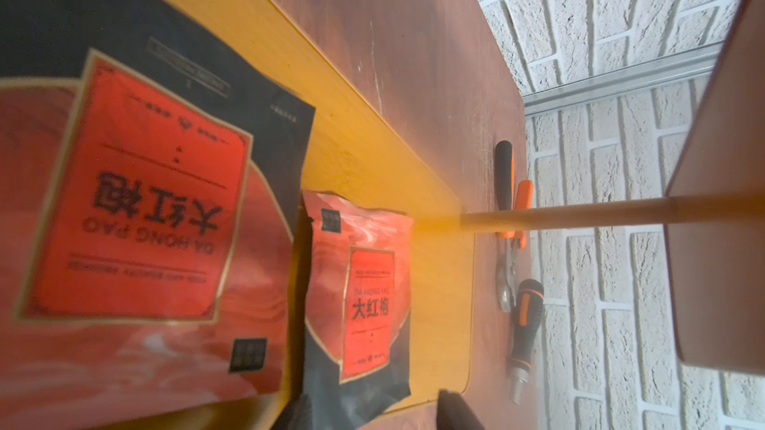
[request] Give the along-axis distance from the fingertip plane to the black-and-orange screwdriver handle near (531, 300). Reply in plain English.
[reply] Ignoring sideways offset, the black-and-orange screwdriver handle near (531, 300) is ahead of the fingertips along the tool axis by 26.4 centimetres.
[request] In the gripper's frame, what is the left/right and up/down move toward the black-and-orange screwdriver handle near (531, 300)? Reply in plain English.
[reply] To center the black-and-orange screwdriver handle near (531, 300) on the tool axis, the gripper moves 20.0 centimetres to the right and 18.0 centimetres down.
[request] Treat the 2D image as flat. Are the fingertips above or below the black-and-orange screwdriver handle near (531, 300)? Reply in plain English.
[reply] In the 2D image, the fingertips are below the black-and-orange screwdriver handle near (531, 300).
